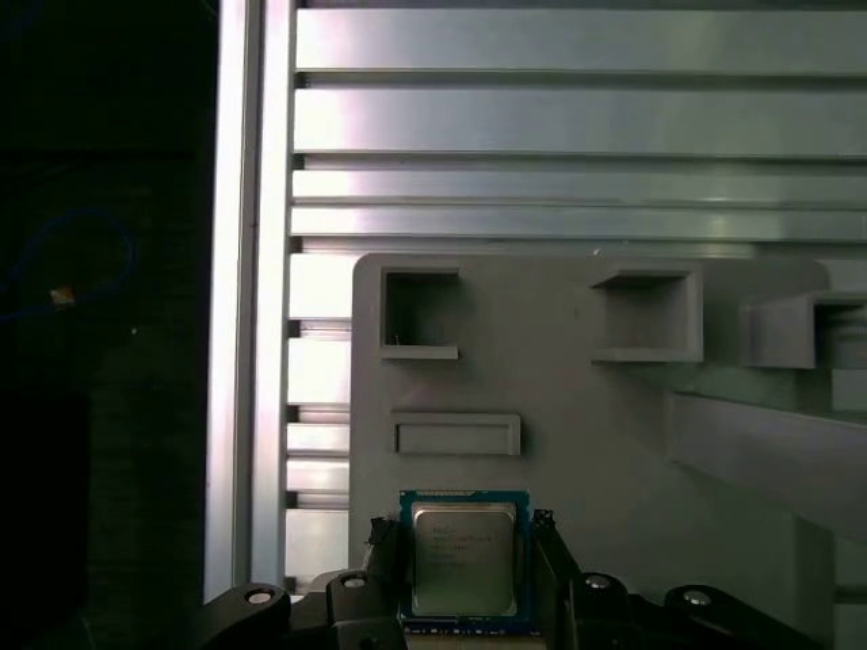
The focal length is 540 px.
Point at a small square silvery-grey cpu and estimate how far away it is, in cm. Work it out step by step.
Position in the image: (465, 540)
Opposite edges: (464, 504), (464, 615)
Span in the image = 615 - 504 = 111 px
True span ≈ 3.1 cm
Depth = focal length * true span / span in the image = 540 * 3.1 / 111 = 15.1 cm
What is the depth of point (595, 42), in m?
0.254
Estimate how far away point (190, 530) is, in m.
1.092
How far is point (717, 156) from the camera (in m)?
0.251
